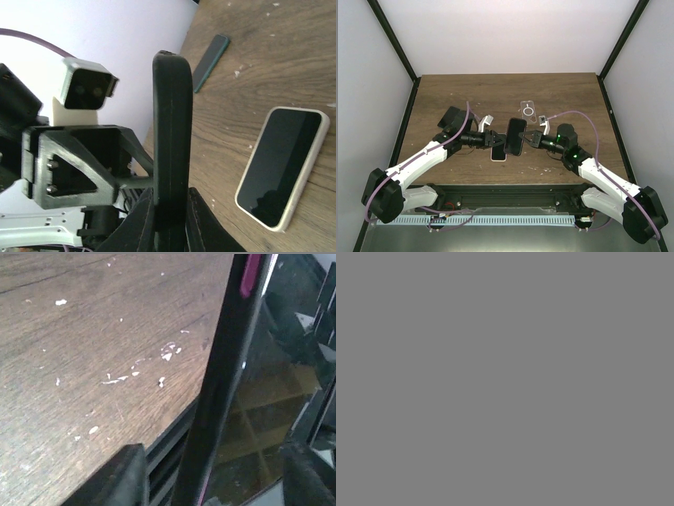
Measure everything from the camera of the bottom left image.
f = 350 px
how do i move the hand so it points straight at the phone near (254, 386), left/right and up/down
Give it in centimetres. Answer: 1.1 right / 1.5 up
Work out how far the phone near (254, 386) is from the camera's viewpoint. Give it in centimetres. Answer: 10.2
